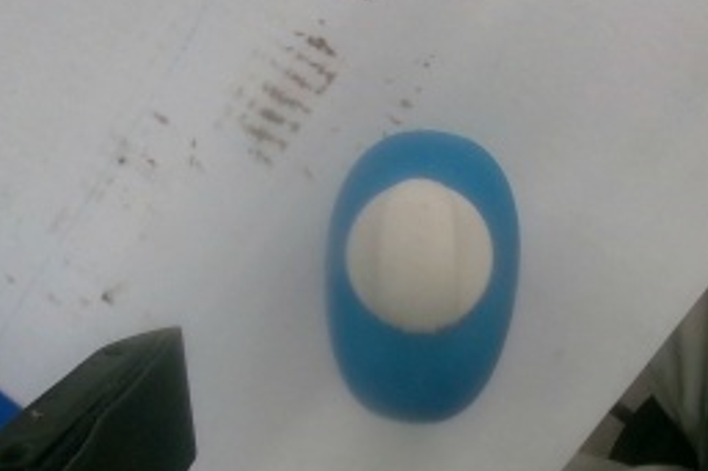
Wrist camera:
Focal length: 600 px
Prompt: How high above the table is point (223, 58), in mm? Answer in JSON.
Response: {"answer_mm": 0}

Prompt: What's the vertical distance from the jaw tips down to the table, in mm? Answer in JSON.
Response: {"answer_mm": 209}

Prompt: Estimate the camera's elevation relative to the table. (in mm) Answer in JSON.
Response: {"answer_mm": 322}

